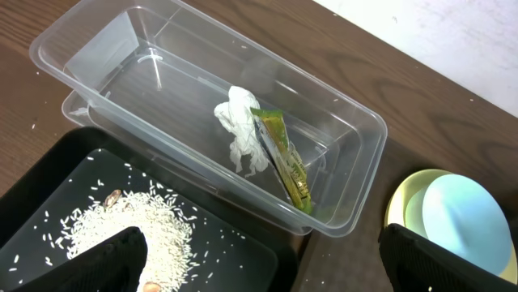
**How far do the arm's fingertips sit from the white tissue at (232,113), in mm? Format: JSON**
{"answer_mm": 231}

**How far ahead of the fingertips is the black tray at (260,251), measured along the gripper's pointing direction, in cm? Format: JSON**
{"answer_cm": 14.4}

